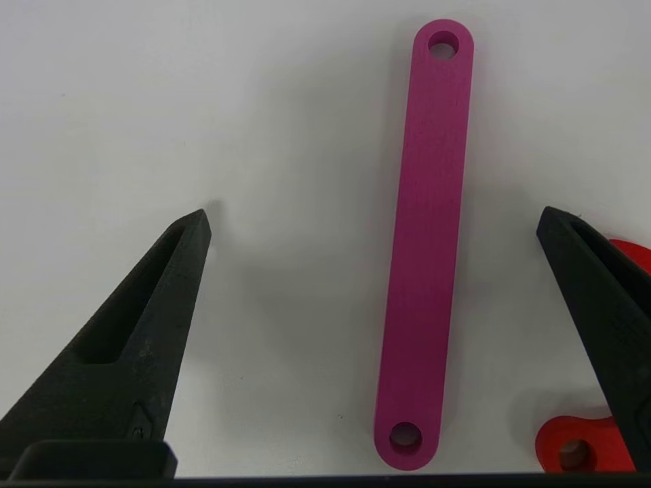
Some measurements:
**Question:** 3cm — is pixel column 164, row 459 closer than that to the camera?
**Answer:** nope

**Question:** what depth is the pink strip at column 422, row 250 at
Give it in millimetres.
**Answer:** 124mm

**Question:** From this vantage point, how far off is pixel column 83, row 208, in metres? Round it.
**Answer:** 0.15m

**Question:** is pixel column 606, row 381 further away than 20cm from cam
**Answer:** nope

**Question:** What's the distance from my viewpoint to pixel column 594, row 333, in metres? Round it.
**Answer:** 0.09m

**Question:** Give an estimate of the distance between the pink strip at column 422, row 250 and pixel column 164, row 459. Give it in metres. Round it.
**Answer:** 0.08m

